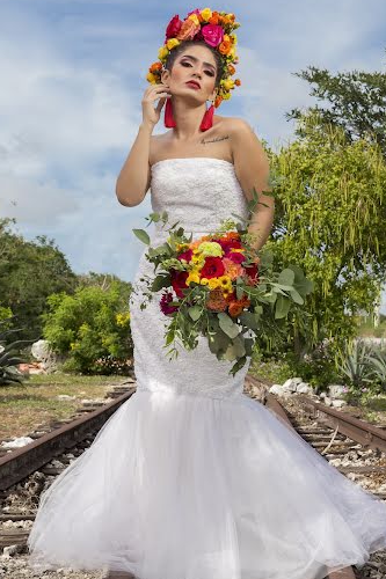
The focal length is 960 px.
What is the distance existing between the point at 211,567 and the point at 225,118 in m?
1.90

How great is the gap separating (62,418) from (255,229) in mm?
7810

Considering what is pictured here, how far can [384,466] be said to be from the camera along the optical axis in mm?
7327

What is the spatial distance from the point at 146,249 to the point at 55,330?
74.1ft

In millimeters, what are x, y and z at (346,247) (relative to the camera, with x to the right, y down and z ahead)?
(2408, -666, 15064)

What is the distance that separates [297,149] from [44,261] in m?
39.6

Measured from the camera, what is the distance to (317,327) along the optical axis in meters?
15.1

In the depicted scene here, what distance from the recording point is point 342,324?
1549 cm

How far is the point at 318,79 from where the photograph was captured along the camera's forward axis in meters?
41.0

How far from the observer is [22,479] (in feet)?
21.7

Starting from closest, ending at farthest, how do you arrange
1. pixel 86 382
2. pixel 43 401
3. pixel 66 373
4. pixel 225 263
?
pixel 225 263 → pixel 43 401 → pixel 86 382 → pixel 66 373

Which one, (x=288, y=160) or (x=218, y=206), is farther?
(x=288, y=160)

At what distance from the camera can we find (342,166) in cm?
1519

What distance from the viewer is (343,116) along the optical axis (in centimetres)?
4107

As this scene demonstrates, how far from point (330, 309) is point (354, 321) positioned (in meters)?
0.51

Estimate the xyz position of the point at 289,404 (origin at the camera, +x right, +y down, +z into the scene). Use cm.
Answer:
(131, 158, 1307)

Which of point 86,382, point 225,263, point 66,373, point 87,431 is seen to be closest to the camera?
point 225,263

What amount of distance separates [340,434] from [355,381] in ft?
22.9

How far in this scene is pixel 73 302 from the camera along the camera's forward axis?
2605 centimetres

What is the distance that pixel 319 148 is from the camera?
16132 millimetres

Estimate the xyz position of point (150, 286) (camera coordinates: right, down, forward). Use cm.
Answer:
(-17, -1, 391)

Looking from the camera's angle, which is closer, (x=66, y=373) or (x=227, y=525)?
(x=227, y=525)

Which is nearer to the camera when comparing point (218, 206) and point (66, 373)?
point (218, 206)
